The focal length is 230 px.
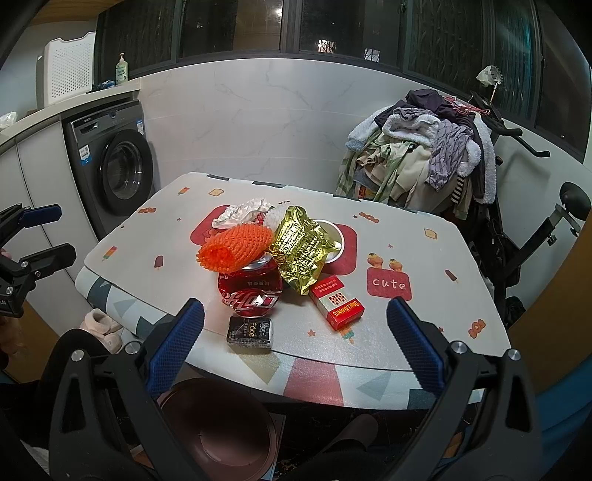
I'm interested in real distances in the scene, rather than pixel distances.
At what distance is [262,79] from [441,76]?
1278 millimetres

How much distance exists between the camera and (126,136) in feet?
2.85

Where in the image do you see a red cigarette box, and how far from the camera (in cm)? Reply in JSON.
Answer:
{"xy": [335, 303], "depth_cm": 34.6}

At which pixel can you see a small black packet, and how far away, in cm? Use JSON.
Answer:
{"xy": [249, 331], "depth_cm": 30.3}

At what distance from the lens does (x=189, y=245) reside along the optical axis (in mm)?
467

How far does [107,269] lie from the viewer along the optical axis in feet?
1.23

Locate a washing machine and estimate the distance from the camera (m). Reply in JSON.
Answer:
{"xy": [118, 170], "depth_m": 0.968}

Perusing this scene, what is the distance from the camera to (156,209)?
570 mm

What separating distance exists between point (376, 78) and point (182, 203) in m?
1.18

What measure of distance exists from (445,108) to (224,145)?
1198 millimetres

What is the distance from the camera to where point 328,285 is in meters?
0.38

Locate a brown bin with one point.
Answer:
(218,433)

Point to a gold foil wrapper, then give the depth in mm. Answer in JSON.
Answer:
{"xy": [302, 252], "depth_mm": 381}

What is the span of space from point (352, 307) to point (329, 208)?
34.6 centimetres

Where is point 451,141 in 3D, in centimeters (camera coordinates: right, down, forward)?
(60.6, -37.1, 67.8)

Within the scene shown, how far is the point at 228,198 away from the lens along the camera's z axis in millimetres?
637

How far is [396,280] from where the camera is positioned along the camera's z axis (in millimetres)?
422

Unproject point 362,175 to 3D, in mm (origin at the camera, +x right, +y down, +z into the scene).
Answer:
(315, -292, 1023)

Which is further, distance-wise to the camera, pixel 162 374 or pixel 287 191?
pixel 287 191

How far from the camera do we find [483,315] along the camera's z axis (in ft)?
1.10

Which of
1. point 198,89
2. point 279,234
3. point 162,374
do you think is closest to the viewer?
point 162,374

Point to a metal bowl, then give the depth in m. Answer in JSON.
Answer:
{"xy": [333, 231], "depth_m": 0.426}

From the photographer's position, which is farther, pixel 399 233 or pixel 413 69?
pixel 413 69
